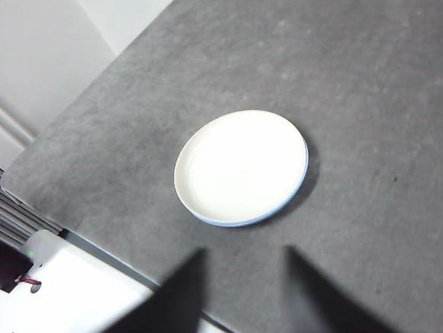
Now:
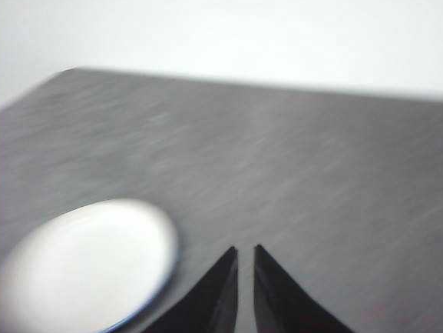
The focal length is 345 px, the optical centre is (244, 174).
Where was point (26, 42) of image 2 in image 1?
out of view
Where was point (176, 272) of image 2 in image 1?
[309, 176]
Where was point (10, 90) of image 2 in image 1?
[143, 16]
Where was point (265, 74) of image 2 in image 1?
out of view
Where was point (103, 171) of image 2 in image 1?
[235, 84]
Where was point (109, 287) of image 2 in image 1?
[253, 185]
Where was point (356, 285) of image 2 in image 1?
out of view
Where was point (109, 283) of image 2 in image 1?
[253, 182]
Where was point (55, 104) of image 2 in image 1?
[185, 22]
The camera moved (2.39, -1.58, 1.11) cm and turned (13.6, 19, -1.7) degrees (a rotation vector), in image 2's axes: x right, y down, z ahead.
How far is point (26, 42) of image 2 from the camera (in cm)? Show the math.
Match in image 1: out of view, so can't triangulate
Depth by eye ~ 102.2 cm
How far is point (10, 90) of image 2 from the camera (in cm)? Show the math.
Match in image 1: (143, 16)
Lens distortion: small
With the camera's turn undone = (143, 16) rotated by (-13.6, -19, 1.7) degrees = (19, 86)
Disparity in x = 19 - 10 = 9 px, too small to triangulate
Depth by eye ~ 117.9 cm
